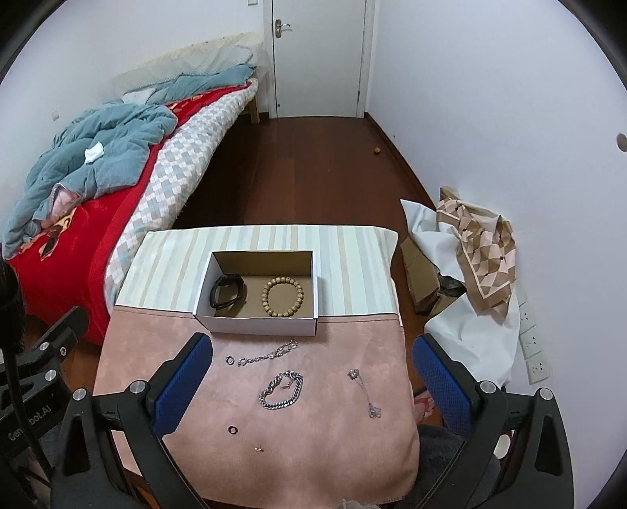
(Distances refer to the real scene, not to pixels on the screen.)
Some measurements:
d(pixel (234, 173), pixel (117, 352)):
135.2 centimeters.
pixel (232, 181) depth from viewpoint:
137.5 centimeters.
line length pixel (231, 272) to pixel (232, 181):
113.5 centimeters.
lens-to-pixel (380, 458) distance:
25.9 centimeters.
